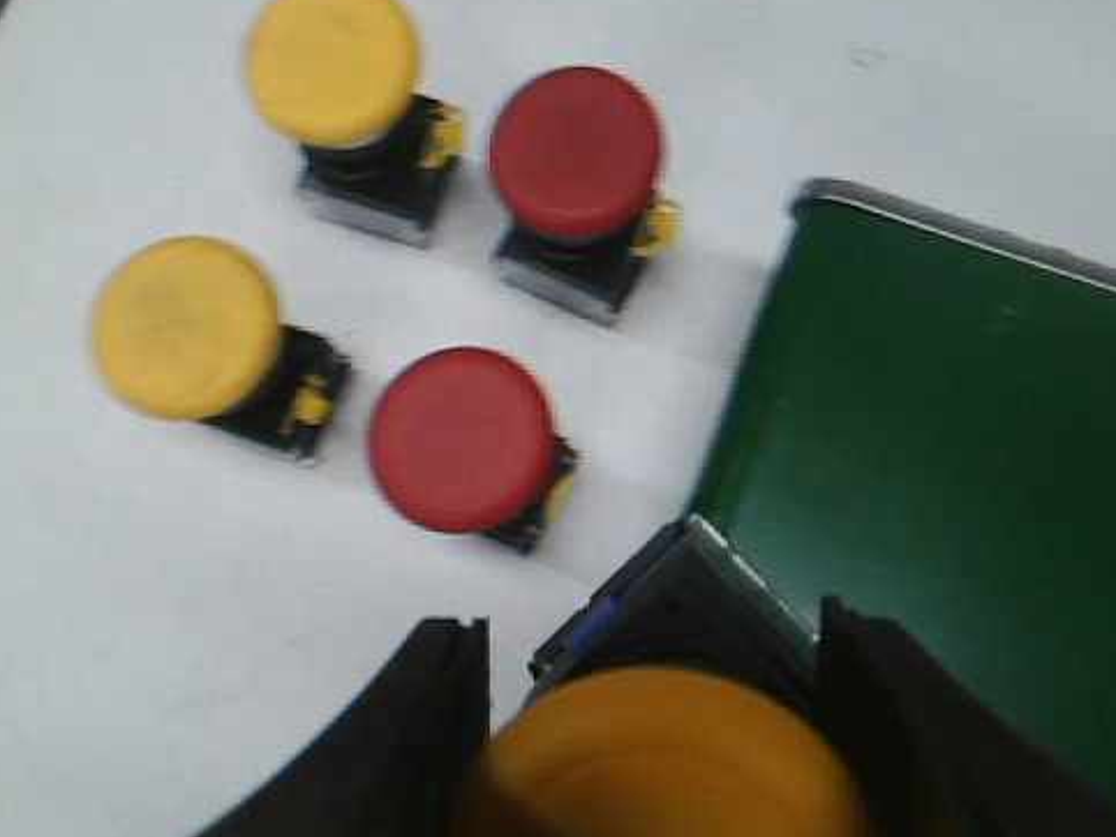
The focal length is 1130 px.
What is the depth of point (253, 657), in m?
0.29
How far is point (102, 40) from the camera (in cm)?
32.2
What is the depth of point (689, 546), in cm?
14.9
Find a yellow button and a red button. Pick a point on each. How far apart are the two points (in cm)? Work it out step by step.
Yellow button: pixel (331, 45), depth ≈ 24.3 cm
Red button: pixel (578, 137), depth ≈ 24.1 cm
Difference in the image plane ≈ 5.6 cm
Depth difference = 24.3 − 24.1 = 0.2 cm
Distance = √(difference in the image plane² + depth difference²) = √(5.6² + 0.2²) = 5.6 cm
